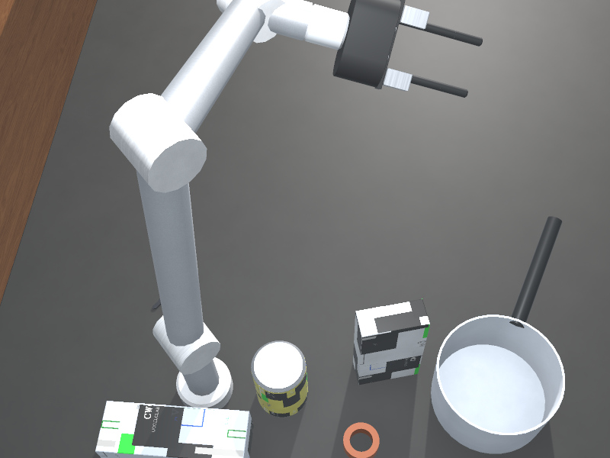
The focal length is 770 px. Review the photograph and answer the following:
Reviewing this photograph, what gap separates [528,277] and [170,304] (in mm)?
522

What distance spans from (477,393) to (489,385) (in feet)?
0.072

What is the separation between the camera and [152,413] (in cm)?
105.2

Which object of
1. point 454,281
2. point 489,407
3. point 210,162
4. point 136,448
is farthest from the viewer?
point 210,162

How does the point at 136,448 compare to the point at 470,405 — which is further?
the point at 470,405

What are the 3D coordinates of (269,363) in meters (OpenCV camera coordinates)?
(-0.048, 0.181, 1.037)

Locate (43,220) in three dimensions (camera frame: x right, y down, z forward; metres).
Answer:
(-0.441, -0.013, 1.302)

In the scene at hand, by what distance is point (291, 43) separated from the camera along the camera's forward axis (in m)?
1.499

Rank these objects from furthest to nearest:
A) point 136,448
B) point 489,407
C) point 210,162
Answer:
point 210,162 > point 489,407 > point 136,448

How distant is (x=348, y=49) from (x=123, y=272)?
0.548 metres

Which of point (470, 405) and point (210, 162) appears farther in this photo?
point (210, 162)

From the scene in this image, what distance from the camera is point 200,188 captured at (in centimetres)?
132.6

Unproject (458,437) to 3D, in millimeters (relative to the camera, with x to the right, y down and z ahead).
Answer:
(212, 287, 1067)

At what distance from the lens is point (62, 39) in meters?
2.492

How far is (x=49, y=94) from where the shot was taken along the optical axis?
2.369 m

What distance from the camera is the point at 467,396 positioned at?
1114mm

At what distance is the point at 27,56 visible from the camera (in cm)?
245.6

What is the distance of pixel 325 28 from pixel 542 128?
1.963ft

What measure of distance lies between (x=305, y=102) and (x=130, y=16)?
1.389 ft

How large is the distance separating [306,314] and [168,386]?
23.3 centimetres

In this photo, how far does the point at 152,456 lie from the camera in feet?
3.370

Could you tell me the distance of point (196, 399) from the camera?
43.01 inches
